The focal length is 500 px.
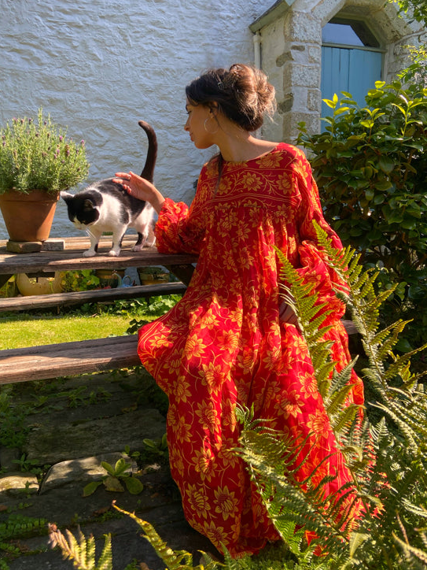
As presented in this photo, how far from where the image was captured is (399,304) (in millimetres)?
3127

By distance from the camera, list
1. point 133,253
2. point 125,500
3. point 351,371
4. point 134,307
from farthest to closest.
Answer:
point 134,307
point 133,253
point 125,500
point 351,371

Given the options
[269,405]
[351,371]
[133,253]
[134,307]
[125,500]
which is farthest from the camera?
[134,307]

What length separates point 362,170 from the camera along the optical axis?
9.21 feet

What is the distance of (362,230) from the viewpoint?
2.96m

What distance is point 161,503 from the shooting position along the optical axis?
7.01 ft

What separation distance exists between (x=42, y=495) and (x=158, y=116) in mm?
4598

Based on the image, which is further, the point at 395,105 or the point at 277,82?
the point at 277,82

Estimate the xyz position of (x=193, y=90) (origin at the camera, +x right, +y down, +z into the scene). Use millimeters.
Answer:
(-88, -833, 2146)

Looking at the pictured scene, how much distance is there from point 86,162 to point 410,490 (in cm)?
229

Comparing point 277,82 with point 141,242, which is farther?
point 277,82

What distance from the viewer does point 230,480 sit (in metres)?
1.72

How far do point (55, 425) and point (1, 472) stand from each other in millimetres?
523

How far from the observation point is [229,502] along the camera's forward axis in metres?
1.72

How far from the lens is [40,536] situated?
1.94 metres

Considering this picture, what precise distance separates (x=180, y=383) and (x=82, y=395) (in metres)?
1.60

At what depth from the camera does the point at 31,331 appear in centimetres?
456

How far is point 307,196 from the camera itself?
2119mm

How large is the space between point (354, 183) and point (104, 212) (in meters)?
1.40

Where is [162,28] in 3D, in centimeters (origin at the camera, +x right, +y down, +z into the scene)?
(-58, -292, 570)

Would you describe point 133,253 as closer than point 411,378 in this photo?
No

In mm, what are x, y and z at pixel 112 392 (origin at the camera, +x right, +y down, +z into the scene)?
(-676, 716, 3319)

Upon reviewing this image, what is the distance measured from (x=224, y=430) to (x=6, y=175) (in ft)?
4.85
